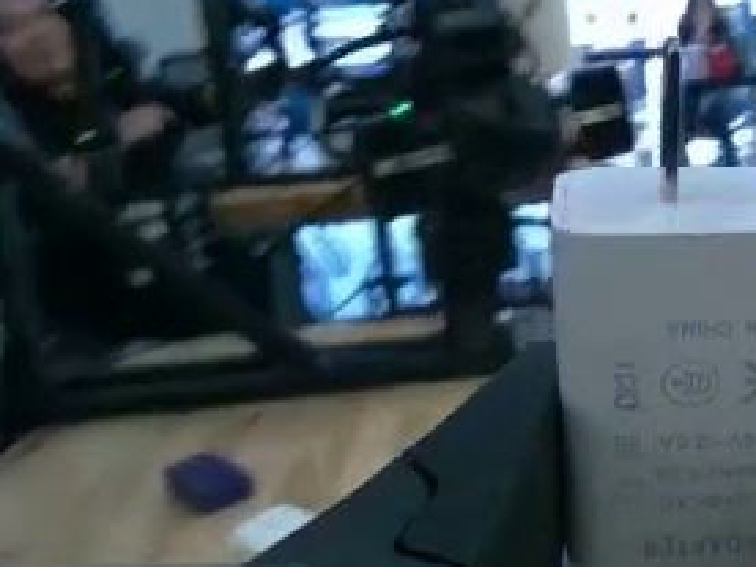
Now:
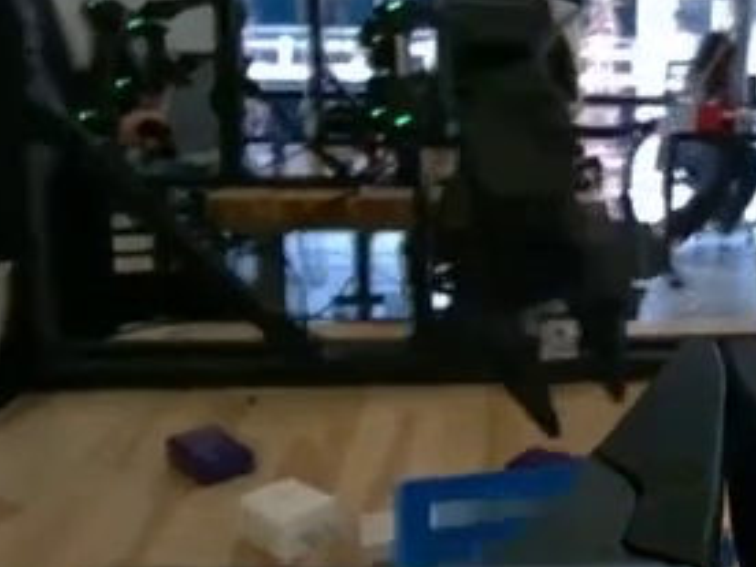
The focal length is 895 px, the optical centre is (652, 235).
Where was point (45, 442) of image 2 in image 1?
[47, 481]
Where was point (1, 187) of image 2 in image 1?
out of view
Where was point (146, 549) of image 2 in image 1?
out of view
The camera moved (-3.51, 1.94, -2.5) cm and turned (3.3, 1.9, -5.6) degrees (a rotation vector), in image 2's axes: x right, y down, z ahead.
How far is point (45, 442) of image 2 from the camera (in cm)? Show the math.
In image 1: (47, 481)
Lens distortion: too large to triangulate
Estimated depth ≈ 62.4 cm
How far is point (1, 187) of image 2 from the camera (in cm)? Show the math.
In image 1: out of view, so can't triangulate
Estimated depth ≈ 68.1 cm
